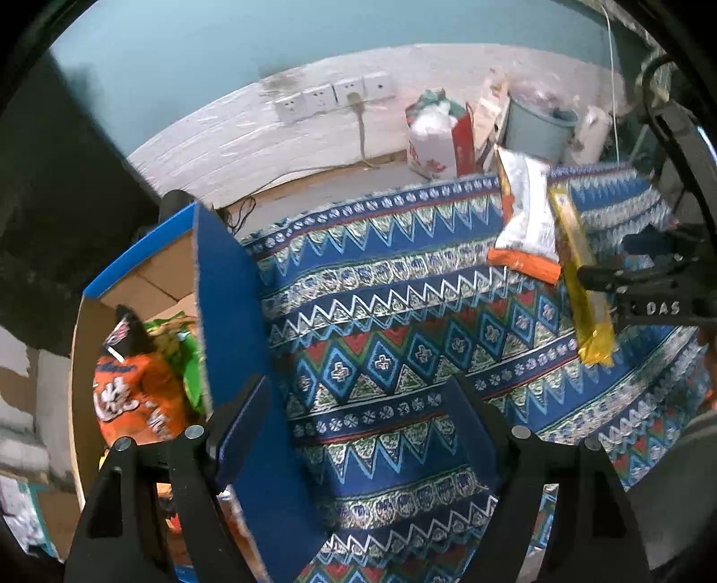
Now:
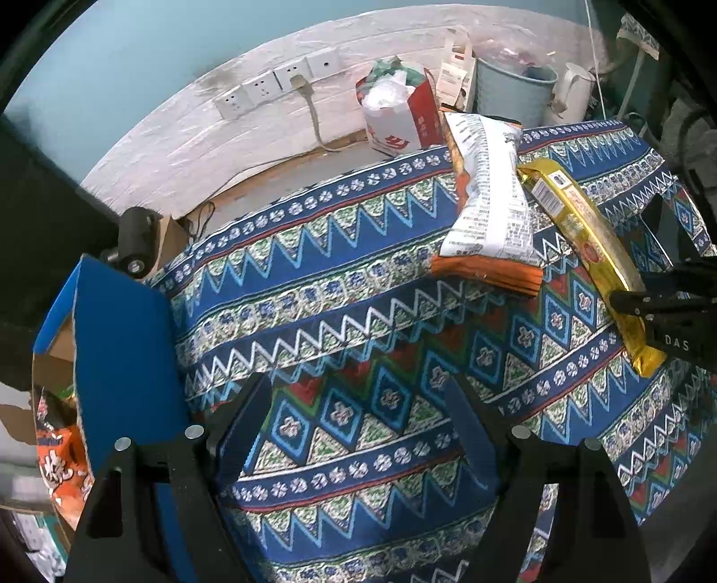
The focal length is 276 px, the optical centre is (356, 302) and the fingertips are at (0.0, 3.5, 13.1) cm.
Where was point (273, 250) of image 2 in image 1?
[368, 231]
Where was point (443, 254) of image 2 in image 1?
[497, 247]
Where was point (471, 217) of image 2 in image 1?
[517, 222]
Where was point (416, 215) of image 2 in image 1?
[474, 221]
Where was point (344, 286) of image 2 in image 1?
[424, 263]
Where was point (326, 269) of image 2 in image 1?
[411, 249]
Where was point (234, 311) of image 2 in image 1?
[335, 271]
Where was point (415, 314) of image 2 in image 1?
[475, 288]
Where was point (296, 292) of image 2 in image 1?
[388, 263]
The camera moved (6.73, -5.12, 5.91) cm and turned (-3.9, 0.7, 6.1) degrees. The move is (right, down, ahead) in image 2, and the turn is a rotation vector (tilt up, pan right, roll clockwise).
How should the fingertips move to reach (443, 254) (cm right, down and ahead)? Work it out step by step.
Match in image 1: (497, 247)
Lens distortion: too large to triangulate
Depth by eye: about 17.1 cm
Right of the camera: about 5.7 cm
Down from the camera: about -3.1 cm
Offset = (right, down, depth) - fingertips = (5.7, -3.1, 17.1) - (0.0, 3.5, 13.1) = (5.7, -6.6, 4.0) cm
Between the fingers? no
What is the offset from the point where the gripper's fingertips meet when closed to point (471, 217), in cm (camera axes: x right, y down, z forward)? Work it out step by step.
Match in image 1: (517, 222)
Lens distortion: too large to triangulate
Depth by eye: about 15.7 cm
Right of the camera: about 7.2 cm
Down from the camera: about -5.4 cm
Offset = (right, down, depth) - fingertips = (7.2, -5.4, 15.7) - (0.0, 3.5, 13.1) = (7.2, -8.9, 2.6) cm
Between the fingers? no
